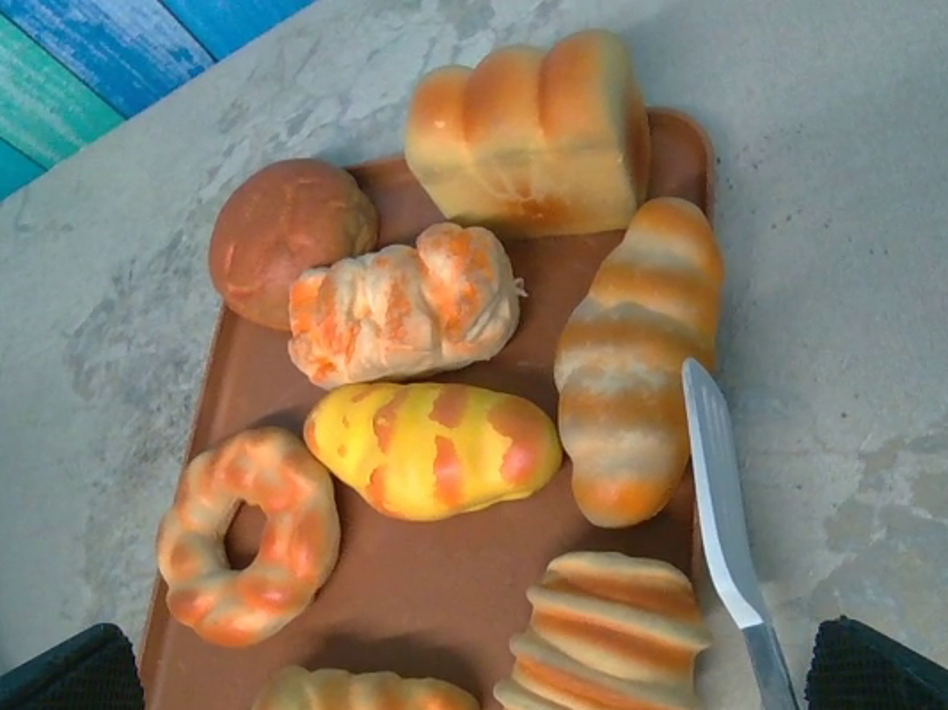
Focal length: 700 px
Working leftmost-first in the camera view, which should be grasped before the other, the bread at pixel (529, 141) or the donut at pixel (267, 469)?
the donut
Suppose the donut at pixel (267, 469) and the bread at pixel (529, 141) swapped positions. From the camera's view, which side of the donut at pixel (267, 469) would the bread at pixel (529, 141) sit on, right or left?
left
